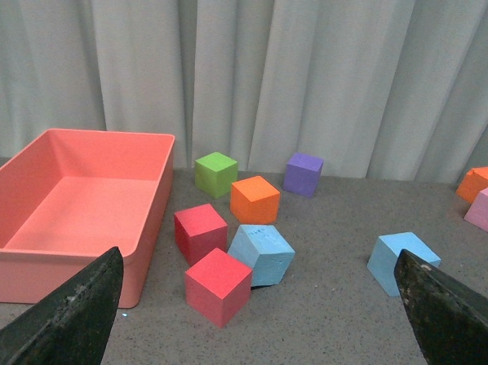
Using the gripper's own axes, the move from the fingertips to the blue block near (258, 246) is 32 millimetres to the right, 190 millimetres down and 254 millimetres forward.
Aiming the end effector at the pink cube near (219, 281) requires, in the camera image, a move down.
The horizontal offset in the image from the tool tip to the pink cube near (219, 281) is 17 millimetres to the left.
